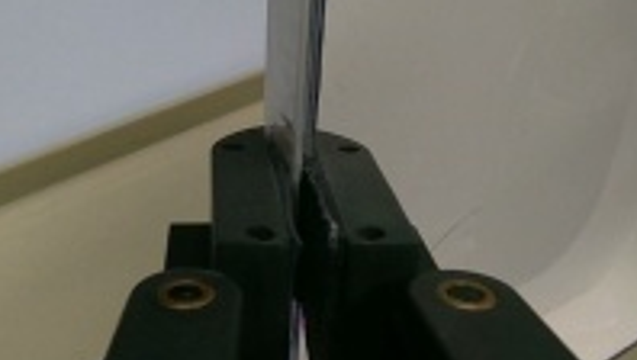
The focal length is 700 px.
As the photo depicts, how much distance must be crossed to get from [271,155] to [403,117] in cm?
4.2

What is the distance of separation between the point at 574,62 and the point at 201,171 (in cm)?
13.0

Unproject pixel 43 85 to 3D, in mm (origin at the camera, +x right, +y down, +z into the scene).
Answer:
(-101, -35, 245)

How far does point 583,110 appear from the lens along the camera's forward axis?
17.5 cm

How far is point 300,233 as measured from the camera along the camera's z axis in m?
0.097

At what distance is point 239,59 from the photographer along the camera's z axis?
0.970 ft

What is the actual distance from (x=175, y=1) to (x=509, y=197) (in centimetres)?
18.7

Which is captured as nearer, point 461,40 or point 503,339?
point 503,339

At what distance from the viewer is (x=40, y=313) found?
0.630 feet

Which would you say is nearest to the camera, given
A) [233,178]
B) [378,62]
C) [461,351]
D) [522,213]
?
[461,351]

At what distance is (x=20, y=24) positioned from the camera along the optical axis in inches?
10.17

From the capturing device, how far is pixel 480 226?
0.570 ft

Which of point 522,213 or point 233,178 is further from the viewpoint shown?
point 522,213

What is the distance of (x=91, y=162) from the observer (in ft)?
0.743

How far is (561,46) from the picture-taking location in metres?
0.164

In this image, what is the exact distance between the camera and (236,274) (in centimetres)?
8.1

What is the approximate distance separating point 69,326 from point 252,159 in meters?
0.117

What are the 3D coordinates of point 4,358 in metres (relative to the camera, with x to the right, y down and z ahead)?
(-0.085, 0.049, 0.180)

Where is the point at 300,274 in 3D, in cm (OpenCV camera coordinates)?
(-0.3, 1.3, 9.7)

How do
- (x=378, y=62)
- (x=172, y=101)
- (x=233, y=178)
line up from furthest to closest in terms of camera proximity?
(x=172, y=101) → (x=378, y=62) → (x=233, y=178)

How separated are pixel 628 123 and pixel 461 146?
5.4 centimetres

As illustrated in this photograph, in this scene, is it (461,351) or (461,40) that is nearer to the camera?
(461,351)

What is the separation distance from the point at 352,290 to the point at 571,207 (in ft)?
0.400
